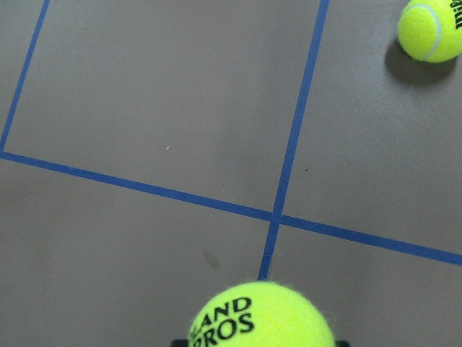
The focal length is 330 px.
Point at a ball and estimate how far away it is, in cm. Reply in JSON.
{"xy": [254, 314], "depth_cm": 15.0}
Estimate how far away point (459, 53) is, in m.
0.314
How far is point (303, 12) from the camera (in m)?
0.391
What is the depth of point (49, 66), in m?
0.470
